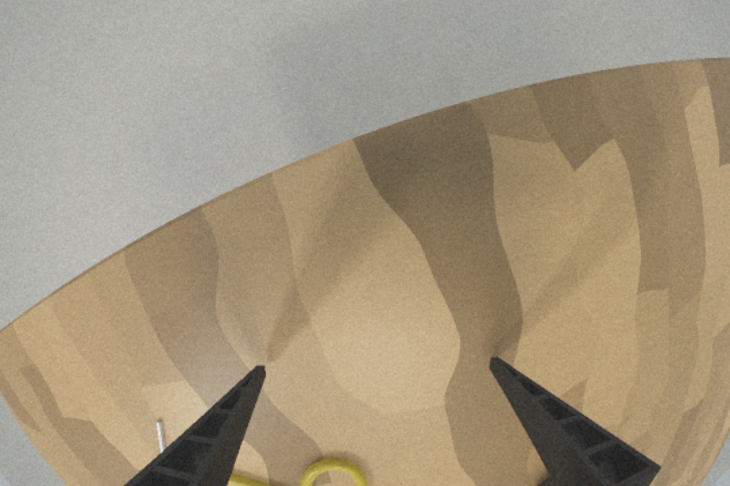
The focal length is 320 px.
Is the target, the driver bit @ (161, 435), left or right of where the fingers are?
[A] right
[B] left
[B]
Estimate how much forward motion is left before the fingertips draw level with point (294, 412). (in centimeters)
0.5 cm
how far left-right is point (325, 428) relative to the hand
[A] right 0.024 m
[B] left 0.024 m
[B]
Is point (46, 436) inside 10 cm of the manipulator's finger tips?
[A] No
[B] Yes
[A]
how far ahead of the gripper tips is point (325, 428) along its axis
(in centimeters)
0.5 cm
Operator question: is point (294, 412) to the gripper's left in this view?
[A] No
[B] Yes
[B]
